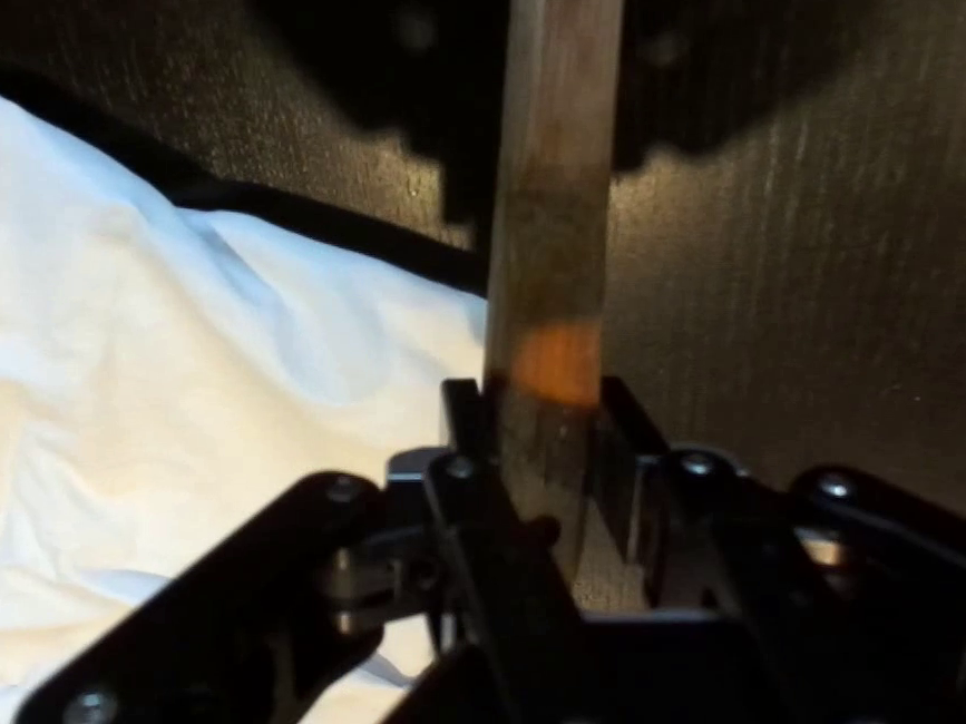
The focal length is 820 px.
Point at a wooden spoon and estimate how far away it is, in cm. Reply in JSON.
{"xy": [558, 124], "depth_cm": 14.7}
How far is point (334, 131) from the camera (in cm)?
20.9
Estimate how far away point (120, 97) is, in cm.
21.0
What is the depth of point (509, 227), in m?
0.153
